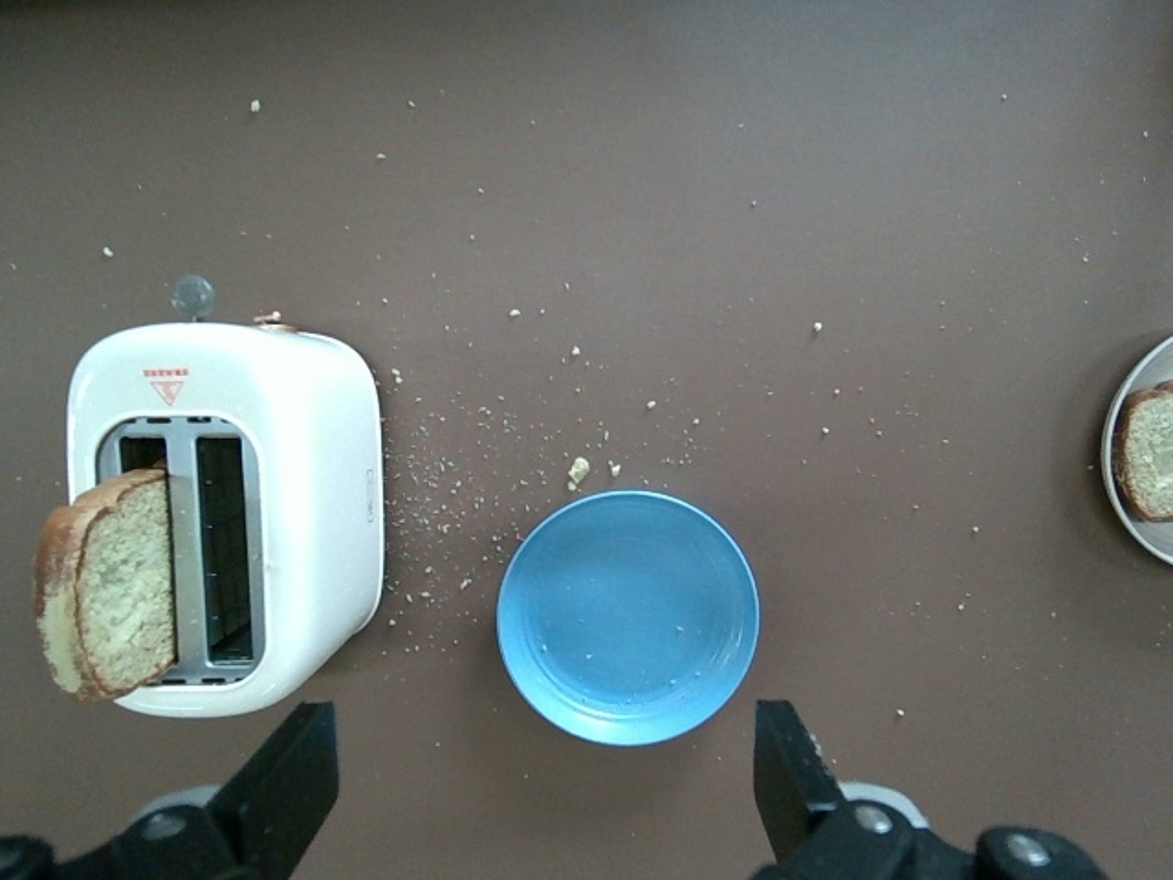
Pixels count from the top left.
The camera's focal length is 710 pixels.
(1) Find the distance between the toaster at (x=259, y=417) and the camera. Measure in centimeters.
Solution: 37.9 centimeters
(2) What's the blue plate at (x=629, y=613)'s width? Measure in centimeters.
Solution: 19.6 centimeters
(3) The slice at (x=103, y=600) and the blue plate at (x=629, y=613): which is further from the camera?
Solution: The blue plate
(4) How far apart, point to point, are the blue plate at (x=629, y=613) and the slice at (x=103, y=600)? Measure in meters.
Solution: 0.343 meters
